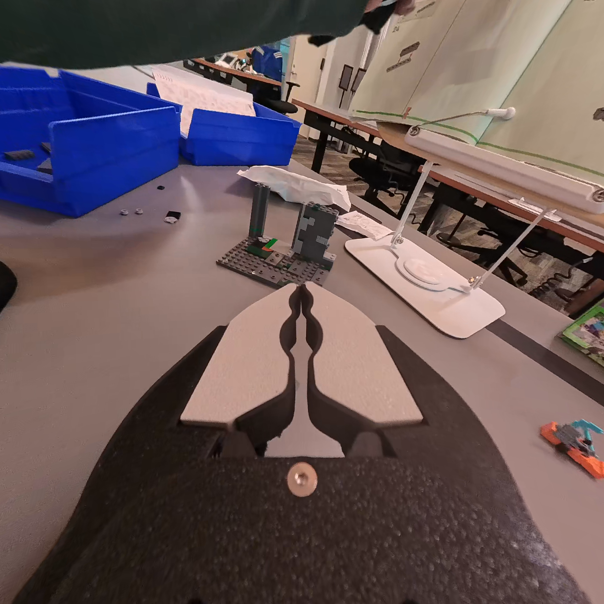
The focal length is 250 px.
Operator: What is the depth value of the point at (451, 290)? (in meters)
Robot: The point at (451, 290) sits about 0.382 m away.
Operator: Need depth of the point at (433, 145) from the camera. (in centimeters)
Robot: I'd estimate 29.6 cm.
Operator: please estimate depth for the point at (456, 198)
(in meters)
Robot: I'd estimate 1.434 m.
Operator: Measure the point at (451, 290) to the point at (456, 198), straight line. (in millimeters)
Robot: Roughly 1360 mm in a straight line.
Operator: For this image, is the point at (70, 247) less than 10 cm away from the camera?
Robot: no
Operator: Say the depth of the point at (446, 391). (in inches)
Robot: About 2.8 in from the camera.
